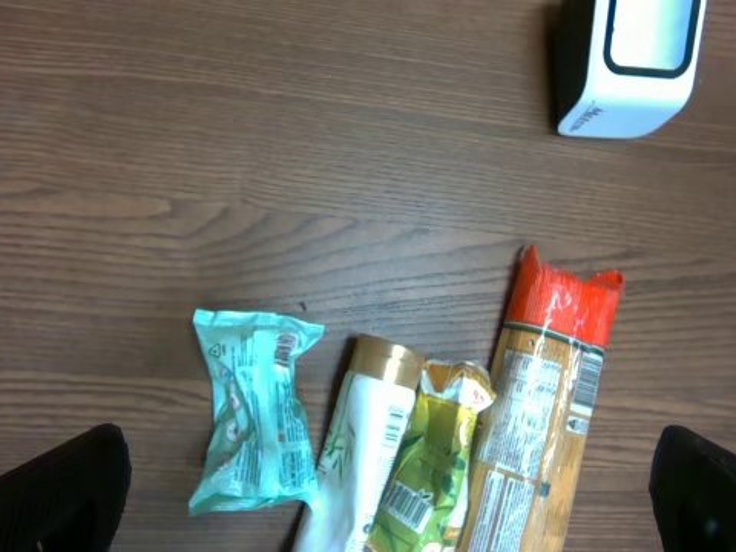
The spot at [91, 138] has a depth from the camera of 35.0 centimeters.
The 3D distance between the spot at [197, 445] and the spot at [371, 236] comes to 18.9 centimeters.
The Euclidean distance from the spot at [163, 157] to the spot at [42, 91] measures 9.2 centimeters.
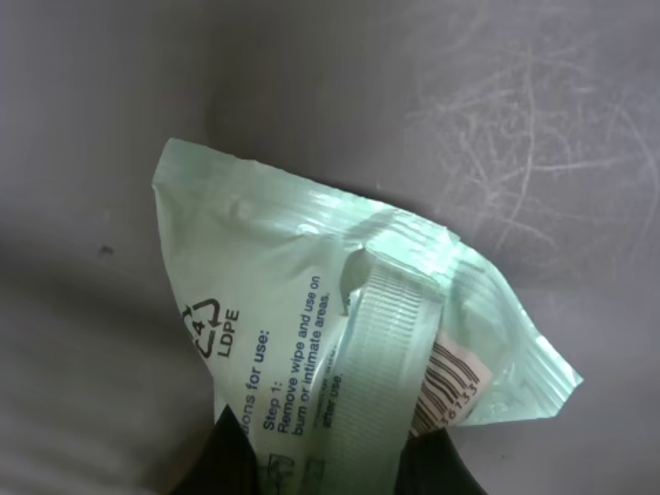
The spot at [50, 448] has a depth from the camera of 12.0 centimeters.
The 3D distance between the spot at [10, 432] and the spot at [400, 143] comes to 13.0 centimeters.
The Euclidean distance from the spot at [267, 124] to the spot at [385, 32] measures 2.9 centimeters.
